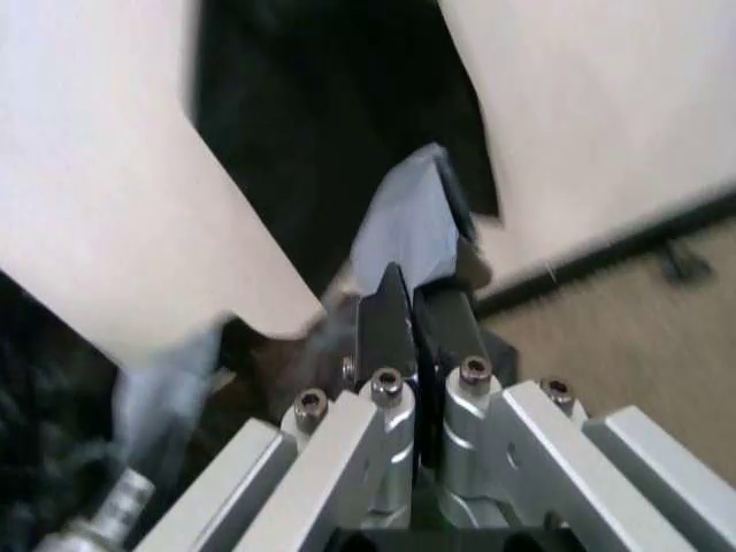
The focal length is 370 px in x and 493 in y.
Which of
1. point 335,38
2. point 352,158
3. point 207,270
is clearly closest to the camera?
point 335,38

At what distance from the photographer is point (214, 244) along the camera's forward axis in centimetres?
56.1

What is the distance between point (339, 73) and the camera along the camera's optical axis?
1.182 feet

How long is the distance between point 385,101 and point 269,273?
0.982ft

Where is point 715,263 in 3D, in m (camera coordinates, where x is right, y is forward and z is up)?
(0.480, 0.507, 0.015)

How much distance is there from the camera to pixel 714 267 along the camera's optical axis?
19.88 inches

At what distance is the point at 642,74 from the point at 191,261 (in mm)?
620

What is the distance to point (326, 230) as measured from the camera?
47.0 cm

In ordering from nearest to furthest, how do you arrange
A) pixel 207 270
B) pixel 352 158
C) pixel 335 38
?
pixel 335 38 < pixel 352 158 < pixel 207 270

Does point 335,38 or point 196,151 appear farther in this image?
point 196,151

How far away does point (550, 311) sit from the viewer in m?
0.586

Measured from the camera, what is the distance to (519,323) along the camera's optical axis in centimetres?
60.1

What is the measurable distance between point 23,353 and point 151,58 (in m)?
0.506

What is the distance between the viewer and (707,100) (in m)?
0.428

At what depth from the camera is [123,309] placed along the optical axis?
64.5 centimetres

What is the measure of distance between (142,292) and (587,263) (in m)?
0.709

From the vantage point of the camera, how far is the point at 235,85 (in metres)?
0.364

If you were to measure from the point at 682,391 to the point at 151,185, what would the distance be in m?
0.711

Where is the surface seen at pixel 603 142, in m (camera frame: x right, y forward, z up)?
(0.294, 0.459, 0.126)

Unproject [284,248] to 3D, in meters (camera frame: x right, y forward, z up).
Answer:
(-0.098, 0.461, 0.027)

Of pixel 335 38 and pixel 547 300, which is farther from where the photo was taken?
pixel 547 300

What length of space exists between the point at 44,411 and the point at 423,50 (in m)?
0.736
